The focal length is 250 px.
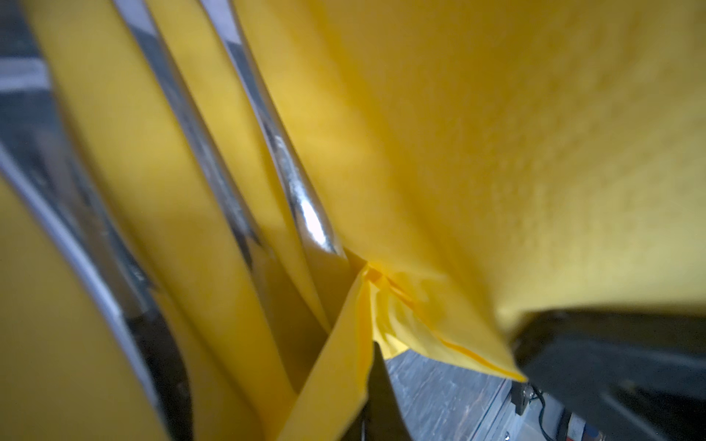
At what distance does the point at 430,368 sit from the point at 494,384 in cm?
12.7

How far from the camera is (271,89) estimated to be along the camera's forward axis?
6.5cm

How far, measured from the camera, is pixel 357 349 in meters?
0.070

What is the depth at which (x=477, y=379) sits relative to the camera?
19.4cm

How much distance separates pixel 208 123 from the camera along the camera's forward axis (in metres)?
0.059

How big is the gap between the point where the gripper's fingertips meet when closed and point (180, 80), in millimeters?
96

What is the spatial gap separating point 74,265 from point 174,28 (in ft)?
0.163

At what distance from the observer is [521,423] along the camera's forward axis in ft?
0.993

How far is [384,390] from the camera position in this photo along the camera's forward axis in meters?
0.070

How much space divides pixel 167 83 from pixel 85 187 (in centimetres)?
2.5

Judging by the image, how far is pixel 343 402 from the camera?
2.57 inches

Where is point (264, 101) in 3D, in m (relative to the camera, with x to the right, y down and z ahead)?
(-0.024, -0.028, 0.065)

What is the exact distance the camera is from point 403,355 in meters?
0.124

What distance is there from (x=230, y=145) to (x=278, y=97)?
0.057ft

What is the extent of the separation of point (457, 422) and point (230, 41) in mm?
239

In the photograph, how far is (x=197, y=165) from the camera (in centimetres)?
5.8

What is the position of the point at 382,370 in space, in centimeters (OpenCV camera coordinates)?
(0.8, 4.5, 7.8)

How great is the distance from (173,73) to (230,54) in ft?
0.043

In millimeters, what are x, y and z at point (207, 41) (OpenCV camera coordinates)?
(-35, -38, 57)

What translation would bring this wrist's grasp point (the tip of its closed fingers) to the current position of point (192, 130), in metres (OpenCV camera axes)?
(-0.037, -0.069, -0.037)
